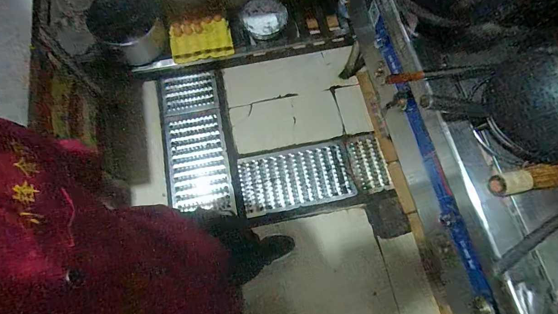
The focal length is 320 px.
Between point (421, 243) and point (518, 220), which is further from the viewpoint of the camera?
point (421, 243)

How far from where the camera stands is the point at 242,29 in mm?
1528

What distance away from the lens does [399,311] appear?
145.3 centimetres

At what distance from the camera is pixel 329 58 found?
5.375 ft

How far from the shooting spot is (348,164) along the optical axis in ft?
5.122

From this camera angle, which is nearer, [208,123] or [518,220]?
[518,220]

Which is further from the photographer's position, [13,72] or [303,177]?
[303,177]

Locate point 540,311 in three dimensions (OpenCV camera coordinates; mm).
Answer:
(594, 352, 756)

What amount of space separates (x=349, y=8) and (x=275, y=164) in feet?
2.736

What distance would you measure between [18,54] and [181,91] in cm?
74.8

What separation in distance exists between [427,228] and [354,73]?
81.8 cm

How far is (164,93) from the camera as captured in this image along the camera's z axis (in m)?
1.642

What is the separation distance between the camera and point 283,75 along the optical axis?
1661 millimetres

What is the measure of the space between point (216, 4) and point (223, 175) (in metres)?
0.798

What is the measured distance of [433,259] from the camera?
4.678 ft

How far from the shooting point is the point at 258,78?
5.499 ft

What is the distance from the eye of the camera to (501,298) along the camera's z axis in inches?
34.97

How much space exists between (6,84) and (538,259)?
1588 millimetres

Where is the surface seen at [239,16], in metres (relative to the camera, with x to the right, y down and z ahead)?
(-0.205, -0.732, 1.633)

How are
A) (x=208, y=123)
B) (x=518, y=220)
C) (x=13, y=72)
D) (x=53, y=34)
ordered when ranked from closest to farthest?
(x=518, y=220), (x=13, y=72), (x=53, y=34), (x=208, y=123)

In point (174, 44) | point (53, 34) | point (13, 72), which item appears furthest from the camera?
point (174, 44)

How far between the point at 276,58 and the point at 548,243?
1312 mm

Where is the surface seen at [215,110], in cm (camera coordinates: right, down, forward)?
(-33.2, -24.4, 163.7)
